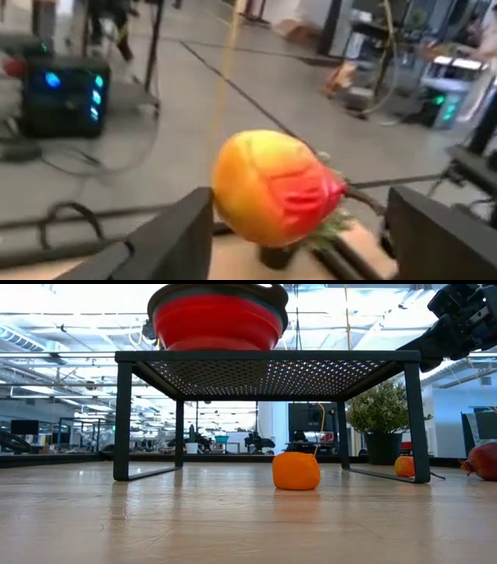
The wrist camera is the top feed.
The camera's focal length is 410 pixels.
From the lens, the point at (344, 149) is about 369 cm away.
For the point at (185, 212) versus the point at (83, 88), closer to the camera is the point at (185, 212).
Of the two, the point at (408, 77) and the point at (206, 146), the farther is the point at (408, 77).
